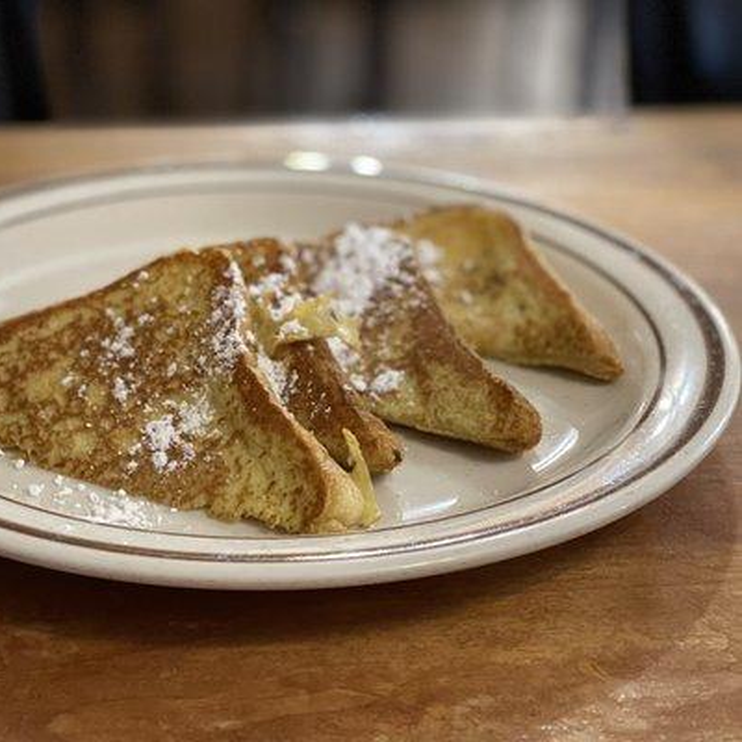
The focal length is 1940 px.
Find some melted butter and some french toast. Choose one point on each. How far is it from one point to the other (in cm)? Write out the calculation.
Melted butter: at (362, 479), depth ≈ 51.4 cm
French toast: at (145, 399), depth ≈ 53.9 cm
Difference across the image ≈ 6.2 cm
Depth difference = 53.9 - 51.4 = 2.5 cm
Distance = sqrt(difference across the image^2 + depth difference^2) = sqrt(6.2^2 + 2.5^2) = 6.7 cm
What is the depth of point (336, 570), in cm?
46.5
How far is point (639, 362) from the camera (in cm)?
57.8
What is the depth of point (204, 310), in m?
0.557
